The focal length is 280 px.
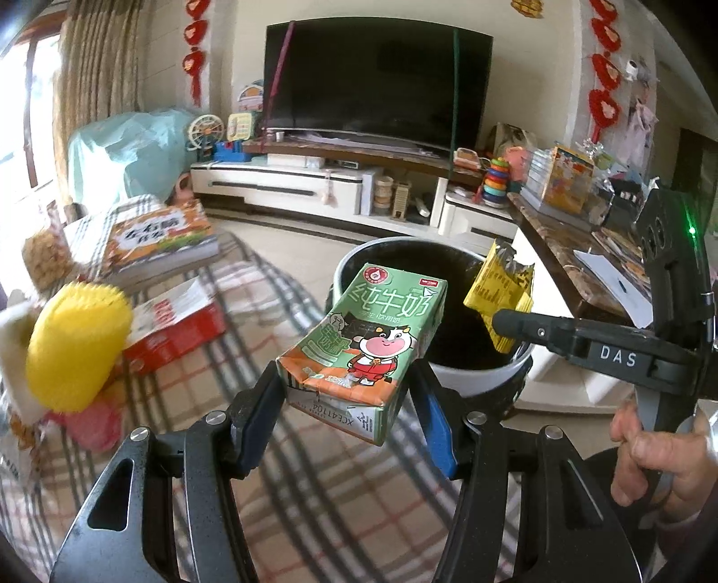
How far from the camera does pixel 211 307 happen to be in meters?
0.191

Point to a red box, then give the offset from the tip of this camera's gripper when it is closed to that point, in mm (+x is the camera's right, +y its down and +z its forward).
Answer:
[176,328], offset (-124, -11, 45)

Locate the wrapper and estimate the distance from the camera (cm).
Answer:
[498, 292], 17.0 cm

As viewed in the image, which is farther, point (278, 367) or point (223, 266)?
point (223, 266)

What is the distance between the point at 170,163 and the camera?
4.353 ft

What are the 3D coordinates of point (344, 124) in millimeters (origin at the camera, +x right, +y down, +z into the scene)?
(-1, -898, 1255)

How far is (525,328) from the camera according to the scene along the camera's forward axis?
0.142 metres

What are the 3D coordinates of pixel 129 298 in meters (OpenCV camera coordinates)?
(-0.238, 0.002, 0.237)

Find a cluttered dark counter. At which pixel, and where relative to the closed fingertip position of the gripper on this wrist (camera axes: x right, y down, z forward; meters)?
(579, 242), offset (0.679, -0.190, 0.444)

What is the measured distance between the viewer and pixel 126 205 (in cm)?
43.9

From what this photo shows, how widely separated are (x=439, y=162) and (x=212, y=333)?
1288 mm

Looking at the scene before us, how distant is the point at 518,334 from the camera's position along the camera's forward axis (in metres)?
0.147

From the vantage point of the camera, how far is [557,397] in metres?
0.581

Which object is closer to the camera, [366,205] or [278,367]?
[278,367]

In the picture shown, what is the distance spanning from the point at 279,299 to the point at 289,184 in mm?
1278

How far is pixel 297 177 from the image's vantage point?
131.9cm

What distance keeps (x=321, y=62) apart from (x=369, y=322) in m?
1.542

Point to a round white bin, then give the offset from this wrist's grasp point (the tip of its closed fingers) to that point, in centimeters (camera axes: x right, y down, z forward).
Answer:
(475,378), offset (9.0, 2.2, 3.8)

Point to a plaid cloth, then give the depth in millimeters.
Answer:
(269, 286), 251 millimeters

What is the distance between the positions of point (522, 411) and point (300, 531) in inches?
30.26

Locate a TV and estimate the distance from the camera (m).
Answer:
[376,77], 1.034 m

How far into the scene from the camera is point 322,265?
1210 mm

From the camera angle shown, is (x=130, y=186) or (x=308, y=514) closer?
(x=308, y=514)
